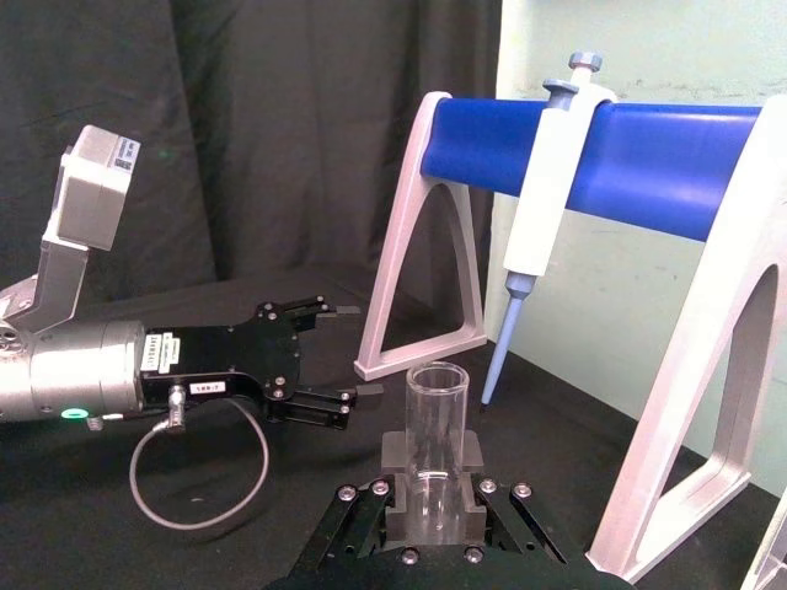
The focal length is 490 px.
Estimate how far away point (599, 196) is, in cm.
29.9
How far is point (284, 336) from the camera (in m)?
0.334
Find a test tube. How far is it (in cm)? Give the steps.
Pixel: (435, 384)
Opposite edges: (407, 452), (461, 452)
Apparent size = 461 − 407 = 54 px
True size ≈ 1.6 cm
Depth = focal length × true size / apparent size = 490 × 1.6 / 54 = 14.5 cm
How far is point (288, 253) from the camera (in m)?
0.784
